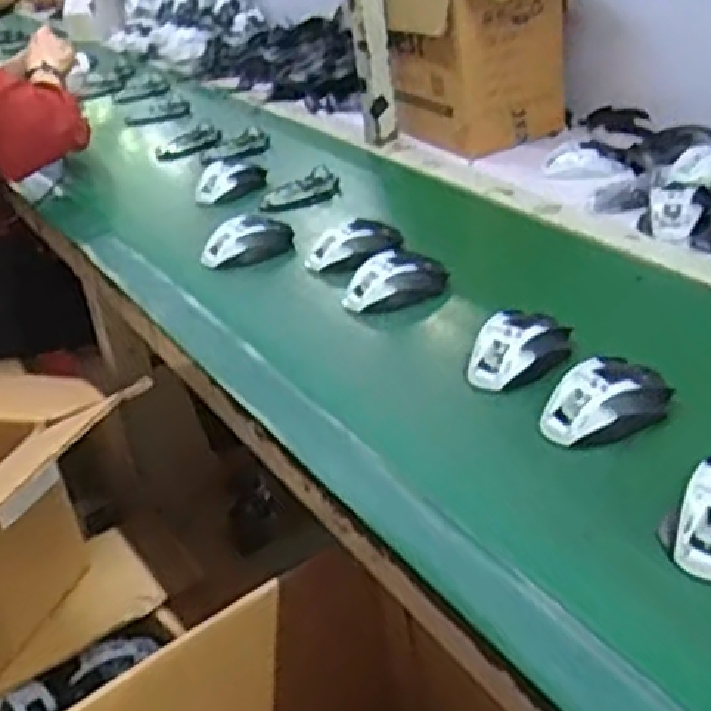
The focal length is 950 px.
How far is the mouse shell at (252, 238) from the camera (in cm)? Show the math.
Opposite edges: (201, 252), (293, 237)
Real span ≈ 11.4 cm
Span in the image = √((293 − 201)² + (252 − 237)²) = 93 px
Depth = focal length × real span / span in the image = 950 × 11.4 / 93 = 116.5 cm
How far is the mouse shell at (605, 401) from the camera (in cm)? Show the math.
Opposite edges: (539, 431), (662, 377)
Real span ≈ 11.1 cm
Span in the image = √((662 − 539)² + (431 − 377)²) = 134 px
Depth = focal length × real span / span in the image = 950 × 11.1 / 134 = 78.7 cm
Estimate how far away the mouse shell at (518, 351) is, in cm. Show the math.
Opposite edges: (470, 351), (571, 351)
Real span ≈ 9.3 cm
Span in the image = 571 − 470 = 101 px
Depth = focal length × real span / span in the image = 950 × 9.3 / 101 = 87.5 cm
